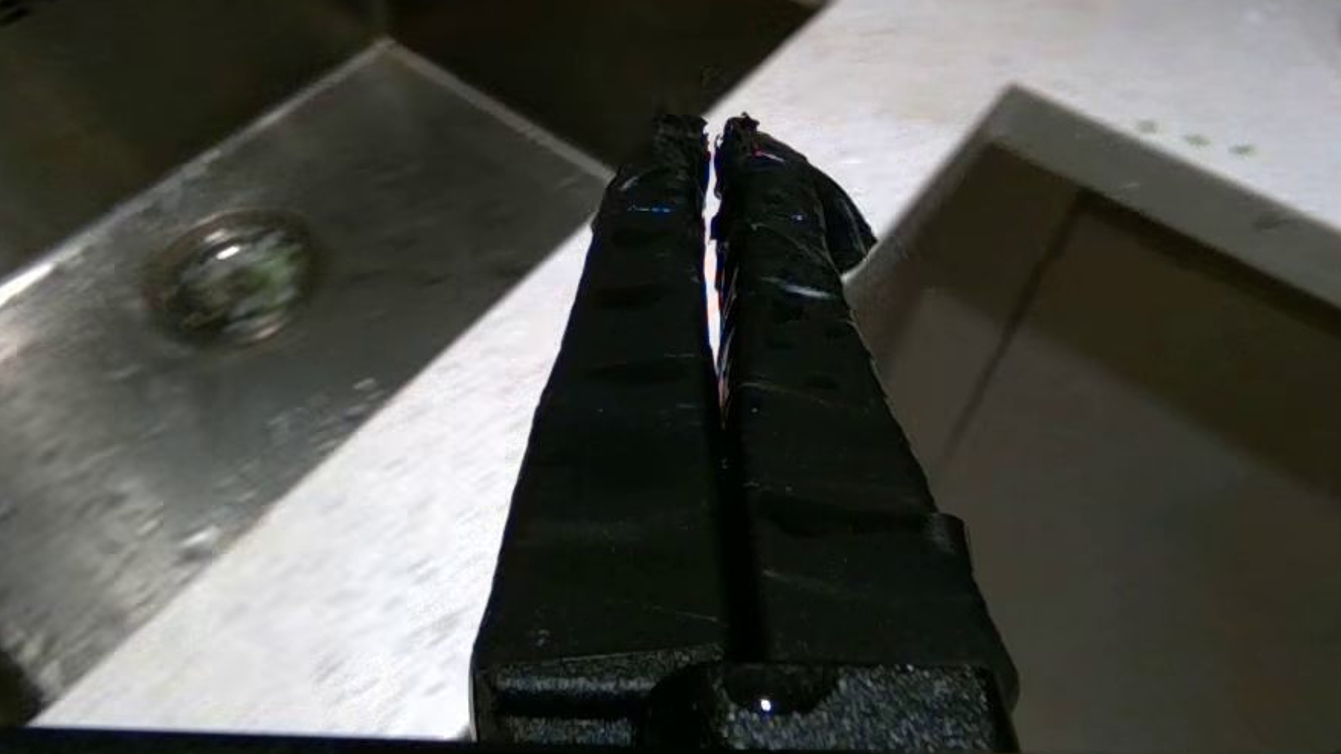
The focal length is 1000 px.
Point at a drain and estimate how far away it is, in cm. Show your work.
Location: (232, 267)
Opposite edges: (151, 278), (310, 278)
Size in pixels = 310 - 151 = 159 px
Real size ~ 10.8 cm
Depth = focal length * real size / size in pixels = 1000 * 10.8 / 159 = 67.9 cm
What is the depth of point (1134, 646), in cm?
65.3
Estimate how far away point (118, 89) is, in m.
0.662
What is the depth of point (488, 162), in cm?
73.0
